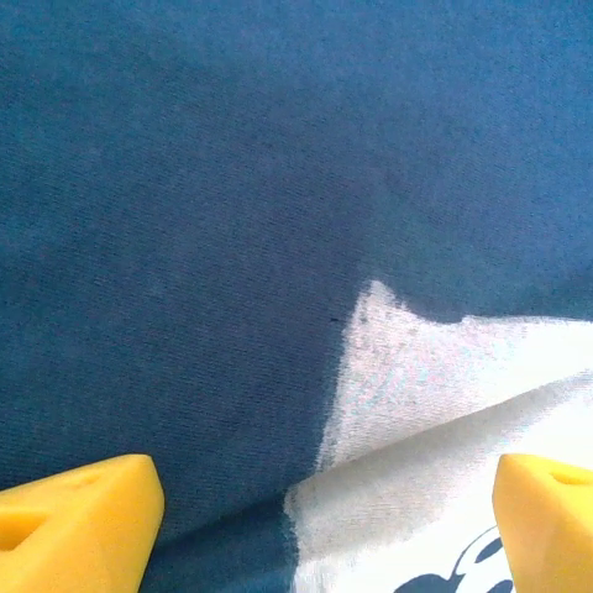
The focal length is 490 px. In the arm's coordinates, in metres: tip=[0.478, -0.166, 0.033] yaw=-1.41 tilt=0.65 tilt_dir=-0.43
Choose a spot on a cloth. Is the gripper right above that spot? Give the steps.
Cloth: pixel (330, 253)
Spot straight below the gripper: (305, 469)
Offset right in the image ≈ 0.006 m
Offset up in the image ≈ 0.046 m
Image right, in the arm's axes = (cos(yaw), sin(yaw)) = (cos(-1.41), sin(-1.41)) = (0.160, -0.987)
Image up, in the arm's axes = (-sin(yaw), cos(yaw)) = (0.987, 0.160)
Move = offset right × image right + offset up × image up = 0.006 × (0.160, -0.987) + 0.046 × (0.987, 0.160) = (0.046, 0.001) m
Target = tip + move = (0.478, -0.166) + (0.046, 0.001) = (0.524, -0.165) m
Length of the move = √(0.046² + 0.001²) = 0.046 m
Lined up (within 0.02 m)? 0.046 ≥ 0.02, so no
